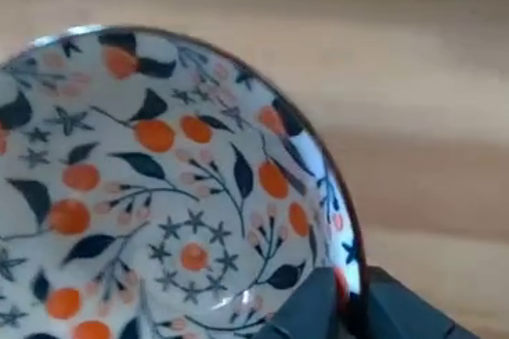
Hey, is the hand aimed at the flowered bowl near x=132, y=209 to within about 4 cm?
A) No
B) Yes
A
